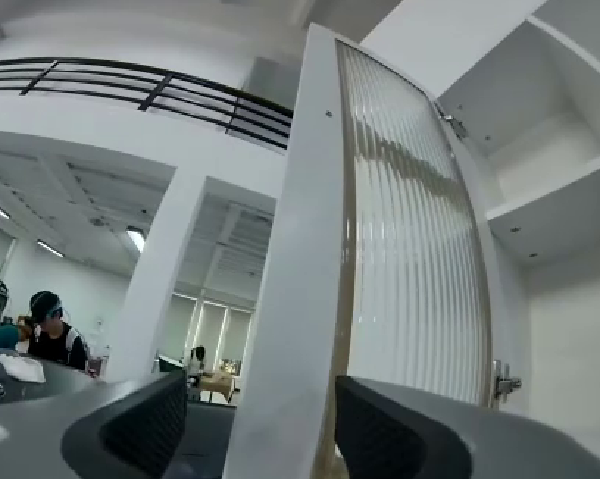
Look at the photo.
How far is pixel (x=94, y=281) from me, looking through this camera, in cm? 389.9 cm.
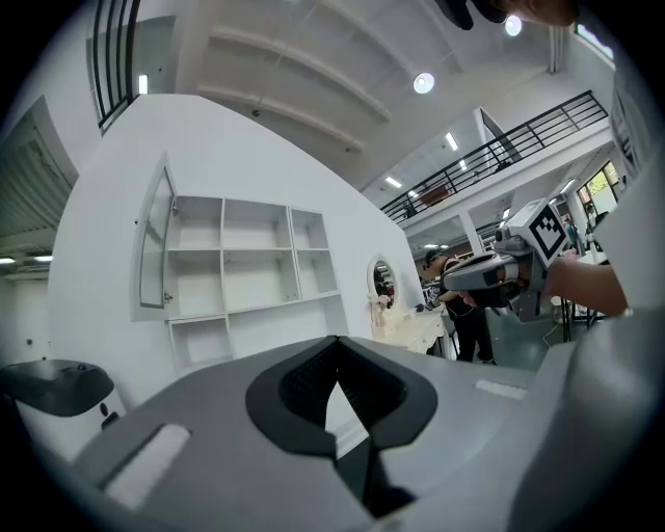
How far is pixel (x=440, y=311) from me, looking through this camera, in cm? 160.8 cm.
